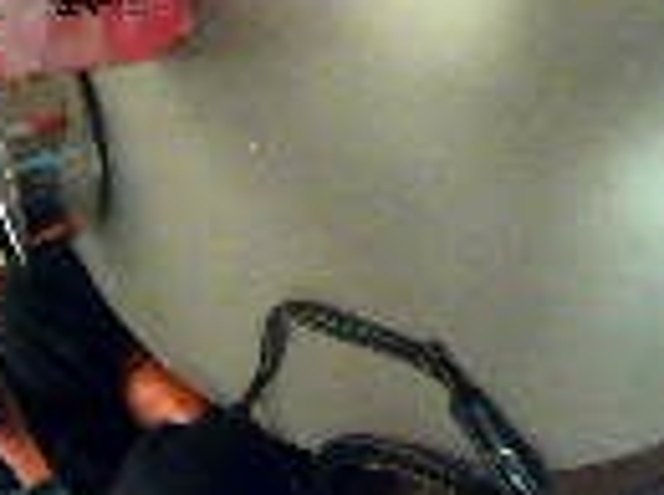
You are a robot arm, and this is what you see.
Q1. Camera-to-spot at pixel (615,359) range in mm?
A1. roughly 103 mm

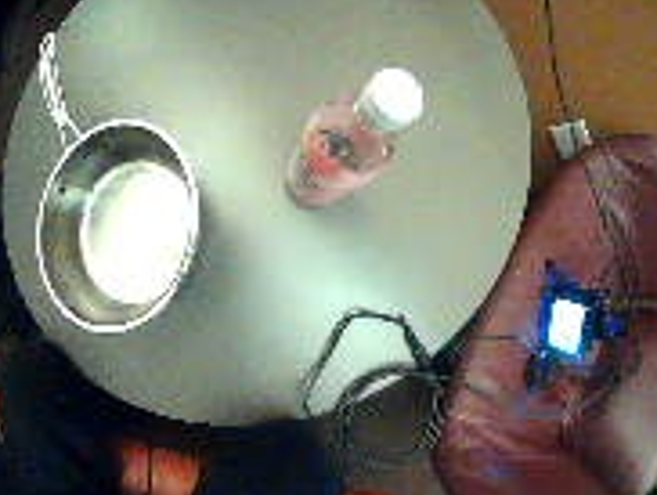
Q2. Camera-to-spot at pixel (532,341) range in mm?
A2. roughly 383 mm

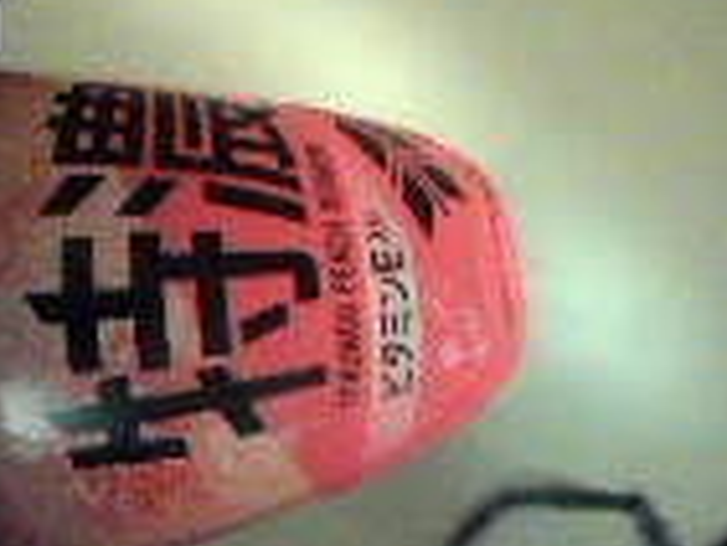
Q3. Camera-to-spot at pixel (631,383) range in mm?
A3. roughly 154 mm

